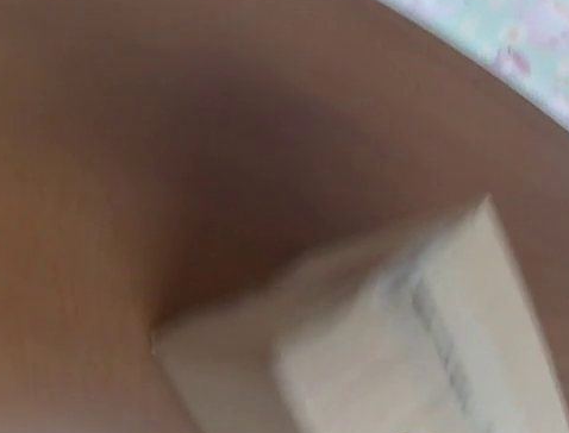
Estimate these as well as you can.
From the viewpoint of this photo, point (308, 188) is 38 cm away.
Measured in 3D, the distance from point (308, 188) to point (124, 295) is 16 cm.
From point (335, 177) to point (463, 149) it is 17 cm.
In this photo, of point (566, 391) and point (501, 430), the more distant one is point (566, 391).
